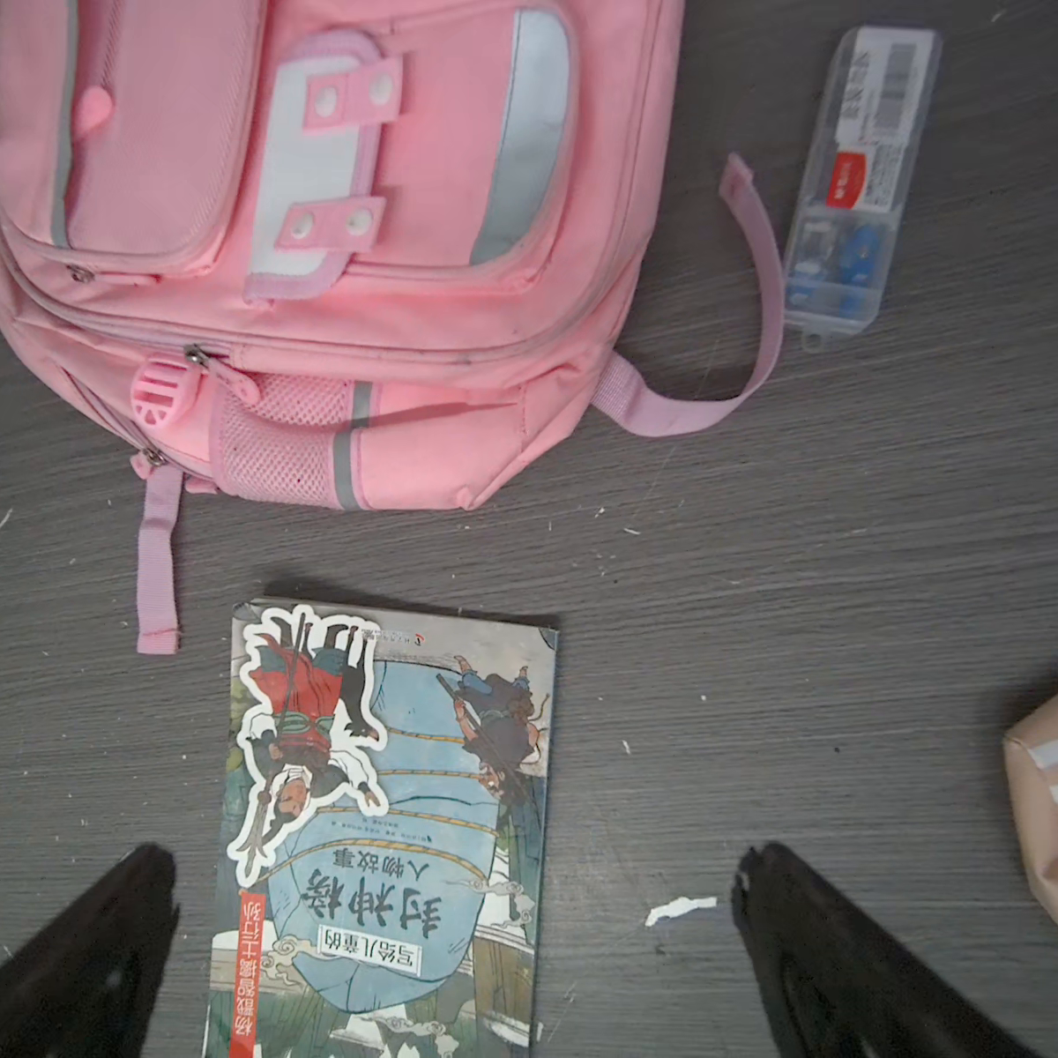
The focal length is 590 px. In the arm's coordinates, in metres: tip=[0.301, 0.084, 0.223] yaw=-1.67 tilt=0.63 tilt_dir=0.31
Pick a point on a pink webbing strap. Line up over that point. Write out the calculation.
Pink webbing strap: at (656, 416)
Going straight down, the gripper lands at: (577, 685)
Gap right in the picture ≈ 0.041 m
Gap up in the picture ≈ 0.120 m
Picture right, in the arm's axes = (cos(yaw), sin(yaw)) = (cos(-1.67), sin(-1.67)) = (-0.099, -0.995)
Picture up, in the arm's axes = (-sin(yaw), cos(yaw)) = (0.995, -0.099)
Move = gap right × picture right + gap up × picture up = 0.041 × (-0.099, -0.995) + 0.120 × (0.995, -0.099) = (0.115, -0.053) m
Target = tip + move = (0.301, 0.084) + (0.115, -0.053) = (0.416, 0.031) m
Distance to move = √(0.115² + (-0.053)²) = 0.127 m
Already lined up (within 0.02 m)? 0.127 ≥ 0.02, so no
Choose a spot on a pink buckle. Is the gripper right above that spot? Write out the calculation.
Pink buckle: at (356, 97)
Going straight down, the gripper lands at: (577, 685)
Gap right in the picture ≈ -0.086 m
Gap up in the picture ≈ 0.255 m
Picture right, in the arm's axes = (cos(yaw), sin(yaw)) = (cos(-1.67), sin(-1.67)) = (-0.099, -0.995)
Picture up, in the arm's axes = (-sin(yaw), cos(yaw)) = (0.995, -0.099)
Move = gap right × picture right + gap up × picture up = -0.086 × (-0.099, -0.995) + 0.255 × (0.995, -0.099) = (0.262, 0.060) m
Target = tip + move = (0.301, 0.084) + (0.262, 0.060) = (0.563, 0.144) m
Distance to move = √(0.262² + 0.060²) = 0.269 m
Lined up (within 0.02 m)? 0.269 ≥ 0.02, so no
